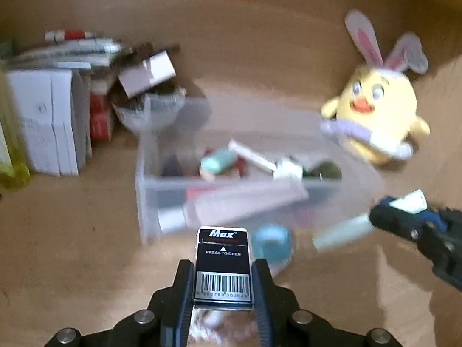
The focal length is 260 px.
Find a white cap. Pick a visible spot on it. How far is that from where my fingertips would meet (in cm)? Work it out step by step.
Where the fingertips would meet: at (224, 270), depth: about 13.1 cm
White cap: at (171, 219), depth: about 22.7 cm
Ahead = object depth - fingertip depth = 22.7 - 13.1 = 9.6 cm
Right of the fingertips: about -4.7 cm
Down from the fingertips: about -2.0 cm
Distance = sqrt(ahead^2 + right^2 + down^2) = sqrt(9.6^2 + (-4.7)^2 + (-2.0)^2) = 10.9 cm
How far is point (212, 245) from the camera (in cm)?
13.3
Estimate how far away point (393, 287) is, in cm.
24.5
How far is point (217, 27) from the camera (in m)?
0.340
